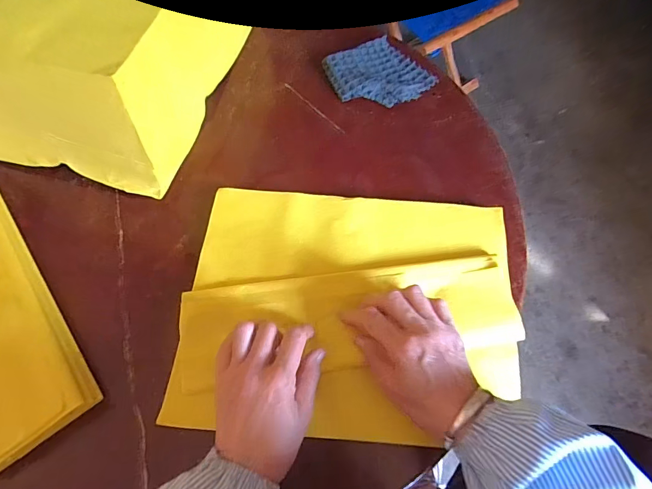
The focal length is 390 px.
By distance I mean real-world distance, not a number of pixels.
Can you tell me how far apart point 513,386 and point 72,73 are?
511 mm

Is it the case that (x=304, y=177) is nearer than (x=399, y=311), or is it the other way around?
(x=399, y=311)

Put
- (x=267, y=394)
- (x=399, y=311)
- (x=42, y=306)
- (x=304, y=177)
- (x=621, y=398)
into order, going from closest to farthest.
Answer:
(x=267, y=394), (x=399, y=311), (x=42, y=306), (x=304, y=177), (x=621, y=398)

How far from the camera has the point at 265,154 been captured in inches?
21.16

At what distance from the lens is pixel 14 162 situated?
50.6cm

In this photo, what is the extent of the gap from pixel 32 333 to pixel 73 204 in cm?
17.2

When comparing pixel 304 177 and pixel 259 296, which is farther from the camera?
pixel 304 177

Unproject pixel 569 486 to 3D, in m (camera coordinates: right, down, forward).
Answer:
(0.175, 0.173, 0.281)

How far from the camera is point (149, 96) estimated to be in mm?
390

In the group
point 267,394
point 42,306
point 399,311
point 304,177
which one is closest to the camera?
point 267,394

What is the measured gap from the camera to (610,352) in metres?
0.94

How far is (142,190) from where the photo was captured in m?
0.48

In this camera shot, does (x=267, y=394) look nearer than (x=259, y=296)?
Yes

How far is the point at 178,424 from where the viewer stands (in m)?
0.37

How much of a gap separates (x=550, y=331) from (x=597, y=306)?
199mm

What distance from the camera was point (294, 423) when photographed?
33.7 centimetres

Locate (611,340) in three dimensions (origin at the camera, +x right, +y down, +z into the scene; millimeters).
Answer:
(688, 232, 947)

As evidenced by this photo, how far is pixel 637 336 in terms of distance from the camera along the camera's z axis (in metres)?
0.94

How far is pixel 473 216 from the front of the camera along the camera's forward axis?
481 millimetres

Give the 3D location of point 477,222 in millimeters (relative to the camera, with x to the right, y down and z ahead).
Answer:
(184, -27, 476)

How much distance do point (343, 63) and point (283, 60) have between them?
9.5 cm

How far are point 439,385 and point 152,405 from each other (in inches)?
10.82

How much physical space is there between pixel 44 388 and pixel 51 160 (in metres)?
0.28
